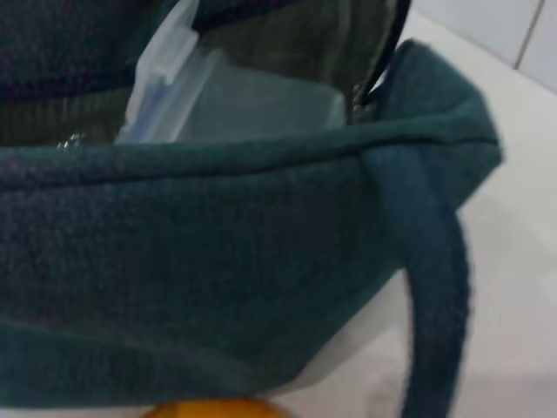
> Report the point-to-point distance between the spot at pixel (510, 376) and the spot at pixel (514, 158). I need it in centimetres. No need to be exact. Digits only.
14
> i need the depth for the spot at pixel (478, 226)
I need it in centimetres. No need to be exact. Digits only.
30
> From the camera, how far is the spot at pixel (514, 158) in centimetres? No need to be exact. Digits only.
33
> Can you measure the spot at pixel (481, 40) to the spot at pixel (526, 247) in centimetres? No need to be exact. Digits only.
18
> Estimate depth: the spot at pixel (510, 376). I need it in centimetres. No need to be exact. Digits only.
25
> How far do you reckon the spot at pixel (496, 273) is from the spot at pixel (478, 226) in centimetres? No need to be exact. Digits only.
3
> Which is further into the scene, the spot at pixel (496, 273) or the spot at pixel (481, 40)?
spot at pixel (481, 40)
